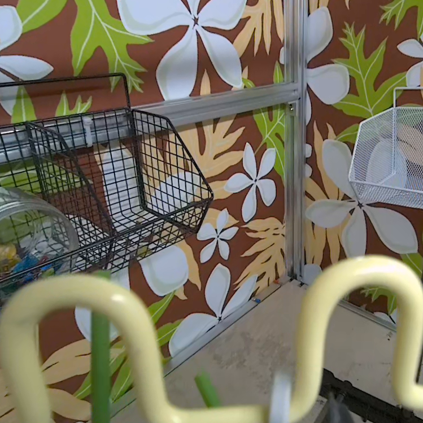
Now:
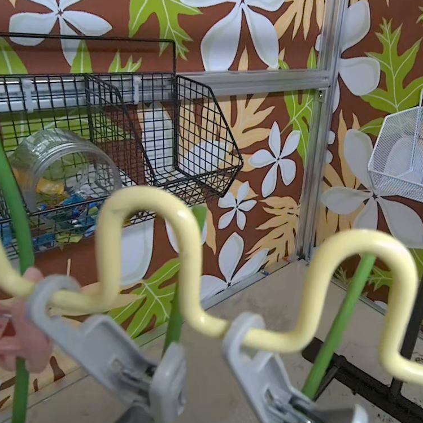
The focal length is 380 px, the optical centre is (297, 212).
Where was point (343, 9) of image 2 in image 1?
[303, 19]
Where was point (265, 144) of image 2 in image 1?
[239, 167]
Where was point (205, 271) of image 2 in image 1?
[193, 311]
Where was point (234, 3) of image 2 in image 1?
[187, 26]
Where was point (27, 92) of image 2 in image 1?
out of view
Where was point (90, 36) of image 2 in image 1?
[29, 80]
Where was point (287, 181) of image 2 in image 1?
[267, 202]
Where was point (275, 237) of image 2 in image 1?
[263, 261]
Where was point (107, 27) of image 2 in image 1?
[48, 68]
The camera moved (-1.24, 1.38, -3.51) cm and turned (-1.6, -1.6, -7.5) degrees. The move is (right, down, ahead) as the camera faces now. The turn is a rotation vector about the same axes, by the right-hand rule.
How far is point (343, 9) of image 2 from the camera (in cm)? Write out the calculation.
In image 1: (303, 19)
Lens distortion: small, but non-square pixels can throw off triangulation
Estimated depth ≈ 72.4 cm
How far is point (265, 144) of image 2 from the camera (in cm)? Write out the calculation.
In image 1: (239, 167)
Lens distortion: small, but non-square pixels can throw off triangulation
Estimated depth ≈ 72.9 cm
